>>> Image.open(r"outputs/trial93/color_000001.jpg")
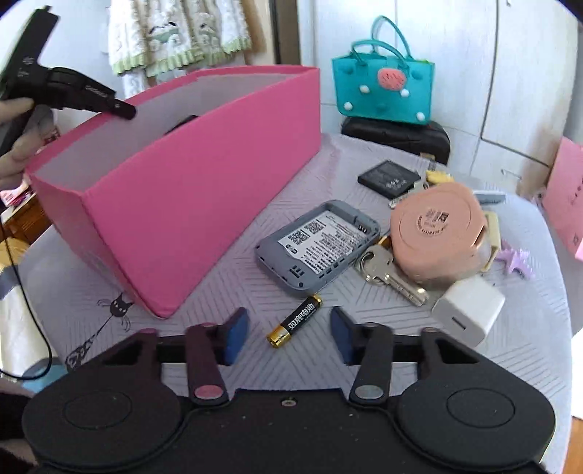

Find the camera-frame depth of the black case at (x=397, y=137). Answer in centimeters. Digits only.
70.9

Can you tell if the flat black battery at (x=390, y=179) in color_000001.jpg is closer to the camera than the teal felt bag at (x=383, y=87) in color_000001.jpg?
yes

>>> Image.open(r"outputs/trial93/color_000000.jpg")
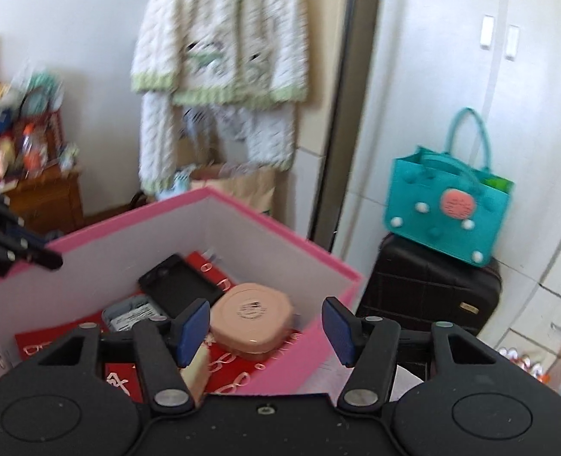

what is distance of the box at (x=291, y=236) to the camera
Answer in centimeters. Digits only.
30.3

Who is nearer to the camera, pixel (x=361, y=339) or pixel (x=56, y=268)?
pixel (x=361, y=339)

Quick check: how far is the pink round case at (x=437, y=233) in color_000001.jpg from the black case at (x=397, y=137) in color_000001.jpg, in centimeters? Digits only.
68.2

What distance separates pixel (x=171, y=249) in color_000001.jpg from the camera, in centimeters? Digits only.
16.0

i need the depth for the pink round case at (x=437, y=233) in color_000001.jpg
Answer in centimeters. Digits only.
15.9

